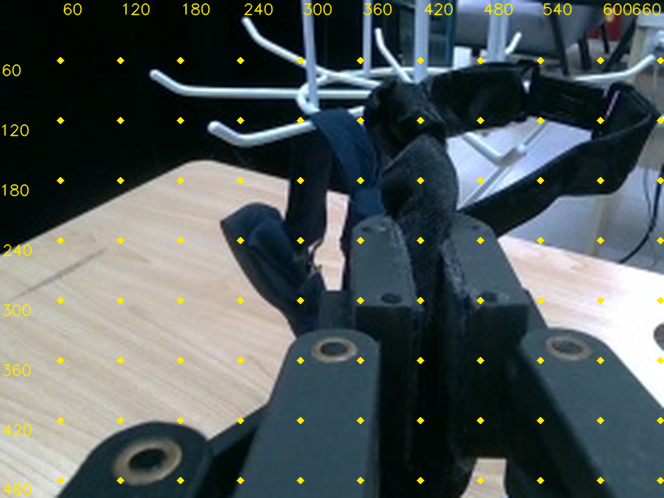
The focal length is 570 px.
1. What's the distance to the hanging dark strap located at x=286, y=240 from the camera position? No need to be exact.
0.2m
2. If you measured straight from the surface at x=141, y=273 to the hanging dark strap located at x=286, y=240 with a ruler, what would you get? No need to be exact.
0.3m
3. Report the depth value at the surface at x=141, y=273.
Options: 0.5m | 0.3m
0.5m
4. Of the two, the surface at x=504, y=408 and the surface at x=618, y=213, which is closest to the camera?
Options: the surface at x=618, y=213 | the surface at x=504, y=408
the surface at x=504, y=408
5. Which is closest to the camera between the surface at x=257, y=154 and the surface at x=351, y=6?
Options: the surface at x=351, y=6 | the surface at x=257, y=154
the surface at x=351, y=6
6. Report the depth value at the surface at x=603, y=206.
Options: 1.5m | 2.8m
1.5m
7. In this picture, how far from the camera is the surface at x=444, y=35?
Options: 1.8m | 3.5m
1.8m
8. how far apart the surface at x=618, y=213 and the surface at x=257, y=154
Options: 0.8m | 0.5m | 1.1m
1.1m
